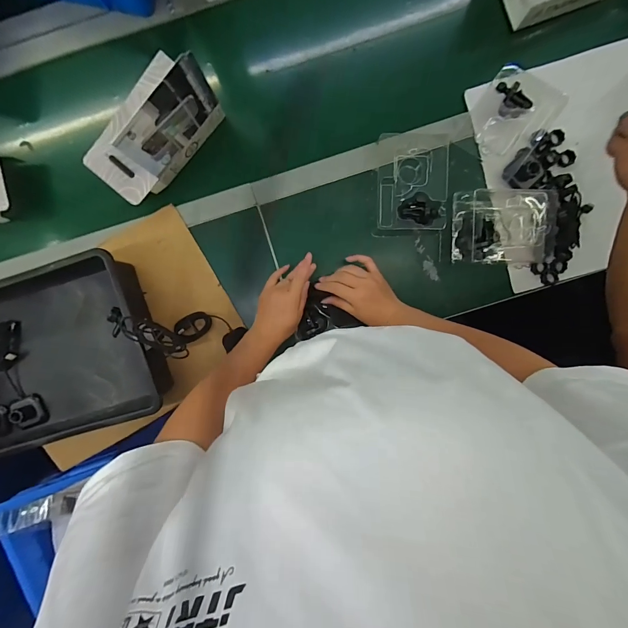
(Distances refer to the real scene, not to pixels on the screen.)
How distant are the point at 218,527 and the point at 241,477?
0.029m

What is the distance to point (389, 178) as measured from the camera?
0.551 meters

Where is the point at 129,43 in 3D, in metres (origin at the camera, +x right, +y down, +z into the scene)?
(-0.344, -0.506, 0.606)

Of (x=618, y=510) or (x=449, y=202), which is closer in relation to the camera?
(x=618, y=510)

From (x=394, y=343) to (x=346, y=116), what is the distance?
18.82 inches

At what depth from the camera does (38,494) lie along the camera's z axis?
681 mm

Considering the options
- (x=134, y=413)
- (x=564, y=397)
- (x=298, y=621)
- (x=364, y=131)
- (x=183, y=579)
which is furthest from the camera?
(x=364, y=131)

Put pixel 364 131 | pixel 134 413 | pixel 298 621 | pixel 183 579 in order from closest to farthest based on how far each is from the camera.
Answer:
pixel 298 621, pixel 183 579, pixel 134 413, pixel 364 131

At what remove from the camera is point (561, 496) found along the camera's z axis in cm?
17.6

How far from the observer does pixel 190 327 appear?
593mm

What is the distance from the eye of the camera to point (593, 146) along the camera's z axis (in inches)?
23.26

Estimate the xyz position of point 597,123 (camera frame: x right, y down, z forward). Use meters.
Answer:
(0.510, -0.344, 0.585)

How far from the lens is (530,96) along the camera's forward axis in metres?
0.539

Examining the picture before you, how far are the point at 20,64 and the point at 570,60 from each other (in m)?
0.993

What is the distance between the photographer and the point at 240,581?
0.547ft

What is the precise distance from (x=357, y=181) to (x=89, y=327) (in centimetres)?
58.1

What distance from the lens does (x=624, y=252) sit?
0.469 metres

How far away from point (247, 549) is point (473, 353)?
236 millimetres

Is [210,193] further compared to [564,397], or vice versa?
[210,193]

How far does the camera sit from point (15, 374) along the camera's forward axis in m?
0.610

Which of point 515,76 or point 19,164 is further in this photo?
point 19,164

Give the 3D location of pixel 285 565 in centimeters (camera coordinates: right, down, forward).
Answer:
(-1.5, 13.1, 16.9)

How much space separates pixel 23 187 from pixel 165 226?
0.296 m
